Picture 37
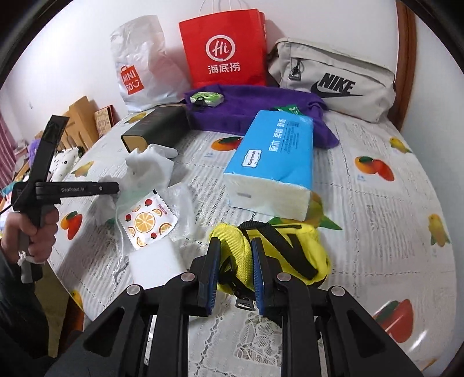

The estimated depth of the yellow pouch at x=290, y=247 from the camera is 5 inches.
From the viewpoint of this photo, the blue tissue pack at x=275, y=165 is 7 inches away.
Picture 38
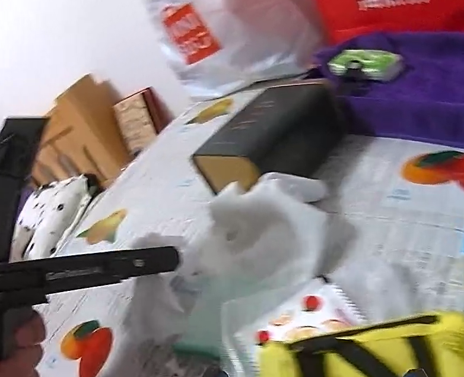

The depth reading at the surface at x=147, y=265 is 10 inches.
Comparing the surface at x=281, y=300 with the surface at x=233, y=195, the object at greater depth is the surface at x=233, y=195.
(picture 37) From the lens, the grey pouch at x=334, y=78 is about 12 inches away.
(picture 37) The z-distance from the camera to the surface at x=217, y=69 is 17 inches.
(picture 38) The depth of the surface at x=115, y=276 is 8 inches.
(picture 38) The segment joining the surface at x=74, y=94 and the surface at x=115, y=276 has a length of 36 inches.
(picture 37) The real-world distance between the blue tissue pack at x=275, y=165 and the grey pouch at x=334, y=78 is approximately 14 inches.
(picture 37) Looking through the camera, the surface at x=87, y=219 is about 9 inches away.
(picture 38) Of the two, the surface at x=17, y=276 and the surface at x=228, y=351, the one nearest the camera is the surface at x=17, y=276.
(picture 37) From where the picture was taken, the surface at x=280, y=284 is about 3 inches away.
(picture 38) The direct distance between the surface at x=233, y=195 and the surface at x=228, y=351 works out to 4 inches.
